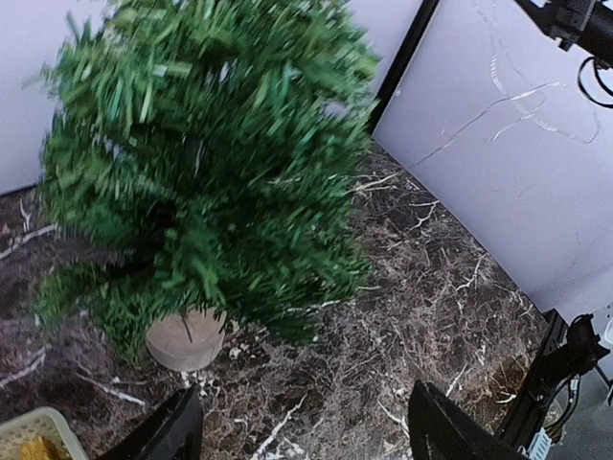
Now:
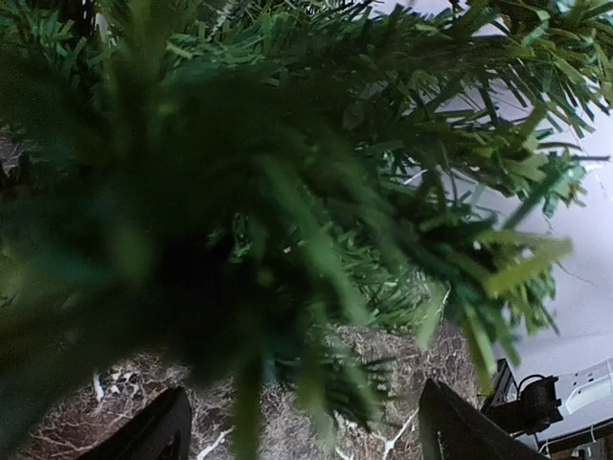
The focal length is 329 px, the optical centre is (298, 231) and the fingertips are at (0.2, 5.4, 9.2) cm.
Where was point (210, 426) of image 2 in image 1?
[278, 408]
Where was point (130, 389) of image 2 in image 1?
[214, 391]
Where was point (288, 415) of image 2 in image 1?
[340, 391]
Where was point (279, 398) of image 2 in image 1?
[330, 379]
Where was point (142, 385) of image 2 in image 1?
[222, 387]
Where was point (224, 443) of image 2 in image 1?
[291, 419]
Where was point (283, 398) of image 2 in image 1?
[334, 378]
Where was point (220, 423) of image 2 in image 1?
[286, 404]
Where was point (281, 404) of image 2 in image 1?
[333, 384]
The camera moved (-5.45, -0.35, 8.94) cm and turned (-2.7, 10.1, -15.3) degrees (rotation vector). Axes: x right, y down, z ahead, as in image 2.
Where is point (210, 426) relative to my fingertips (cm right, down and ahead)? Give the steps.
Same point in image 1: (278, 408)
Lens distortion: too large to triangulate
Depth by eye ≈ 24.1 cm
Right of the camera ≈ -7.5 cm
Down from the camera ≈ 16.7 cm
From the fingertips = (right, down, depth) − fingertips = (-7.5, 16.7, 24.1) − (0.2, 5.4, 9.2) = (-7.7, 11.3, 14.9) cm
If I closed now, would that point be between the fingertips? no
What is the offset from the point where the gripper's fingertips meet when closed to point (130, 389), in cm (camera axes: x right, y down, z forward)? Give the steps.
Same point in image 1: (214, 391)
Lens distortion: too large to triangulate
Depth by eye ≈ 22.0 cm
Right of the camera ≈ -13.5 cm
Down from the camera ≈ 12.7 cm
From the fingertips = (right, down, depth) − fingertips = (-13.5, 12.7, 22.0) − (0.2, 5.4, 9.2) = (-13.7, 7.3, 12.8) cm
If I closed now, would that point be between the fingertips? no
